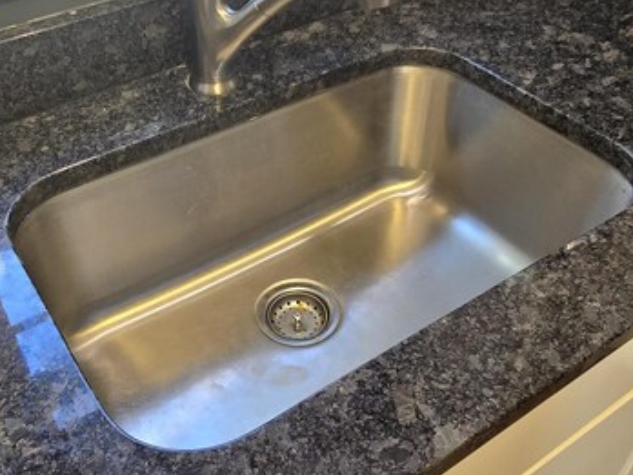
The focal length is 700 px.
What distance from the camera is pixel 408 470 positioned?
534 mm

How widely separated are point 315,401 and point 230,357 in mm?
329

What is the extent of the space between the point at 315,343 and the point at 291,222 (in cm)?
21

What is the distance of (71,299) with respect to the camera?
861mm

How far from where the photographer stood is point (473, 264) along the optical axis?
39.1 inches

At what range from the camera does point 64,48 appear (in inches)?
32.7

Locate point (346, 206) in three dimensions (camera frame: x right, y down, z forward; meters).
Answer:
(0.04, -0.05, 1.08)

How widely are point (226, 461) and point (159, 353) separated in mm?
373

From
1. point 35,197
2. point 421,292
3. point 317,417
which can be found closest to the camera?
point 317,417

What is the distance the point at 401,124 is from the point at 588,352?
53 cm

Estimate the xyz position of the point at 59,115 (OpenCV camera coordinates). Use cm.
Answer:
(-32, -15, 86)

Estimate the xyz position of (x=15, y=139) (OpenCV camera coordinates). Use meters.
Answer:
(-0.36, -0.12, 0.82)

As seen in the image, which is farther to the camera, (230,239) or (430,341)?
(230,239)

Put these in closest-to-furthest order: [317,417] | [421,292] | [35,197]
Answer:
1. [317,417]
2. [35,197]
3. [421,292]

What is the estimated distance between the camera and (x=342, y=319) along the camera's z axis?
947mm

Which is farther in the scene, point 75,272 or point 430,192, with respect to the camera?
point 430,192

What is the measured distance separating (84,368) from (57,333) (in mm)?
257

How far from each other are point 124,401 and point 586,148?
63cm

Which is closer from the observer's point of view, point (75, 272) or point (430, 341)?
point (430, 341)

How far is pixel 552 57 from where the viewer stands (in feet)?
3.23

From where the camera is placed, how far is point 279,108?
94 cm

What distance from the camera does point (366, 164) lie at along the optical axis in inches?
42.6

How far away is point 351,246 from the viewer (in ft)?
3.40
